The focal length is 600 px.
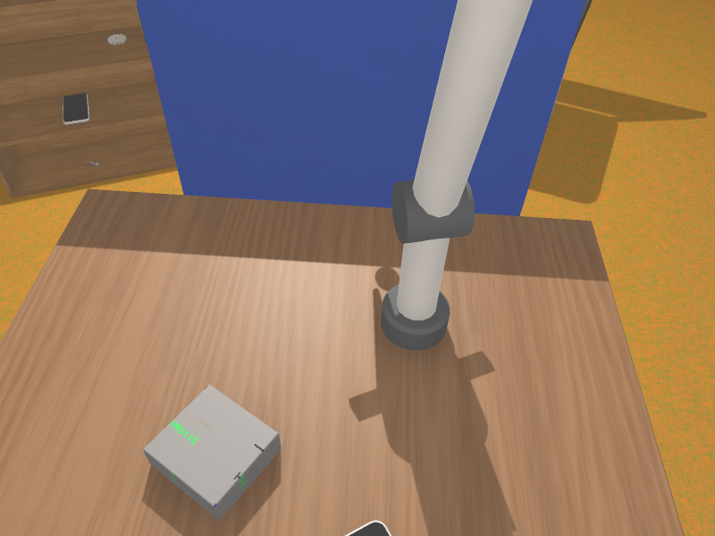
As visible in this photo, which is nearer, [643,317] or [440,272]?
[440,272]

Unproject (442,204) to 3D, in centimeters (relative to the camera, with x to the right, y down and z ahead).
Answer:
(6.8, -5.1, 47.5)

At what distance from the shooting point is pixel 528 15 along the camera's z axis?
88.9 cm

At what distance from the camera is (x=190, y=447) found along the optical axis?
0.51m

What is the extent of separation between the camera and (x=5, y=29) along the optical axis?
1640 mm

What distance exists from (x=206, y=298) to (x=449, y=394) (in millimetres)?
279

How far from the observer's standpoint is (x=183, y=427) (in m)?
0.52

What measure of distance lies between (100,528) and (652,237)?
1.68 meters

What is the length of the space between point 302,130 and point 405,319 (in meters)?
0.57

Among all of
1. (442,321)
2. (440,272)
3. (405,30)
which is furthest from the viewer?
(405,30)

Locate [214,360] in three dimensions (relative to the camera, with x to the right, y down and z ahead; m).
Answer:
(-0.143, 0.093, 0.601)

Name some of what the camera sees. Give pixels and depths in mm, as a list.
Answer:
- box (214, 450): 504 mm

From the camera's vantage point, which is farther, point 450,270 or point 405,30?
point 405,30

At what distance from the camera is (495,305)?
2.162ft

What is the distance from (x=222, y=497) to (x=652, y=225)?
5.450 ft

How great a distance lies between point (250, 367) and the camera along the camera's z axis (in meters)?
0.60

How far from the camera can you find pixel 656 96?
2.27 m

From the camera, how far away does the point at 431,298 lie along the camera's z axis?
57.8 cm
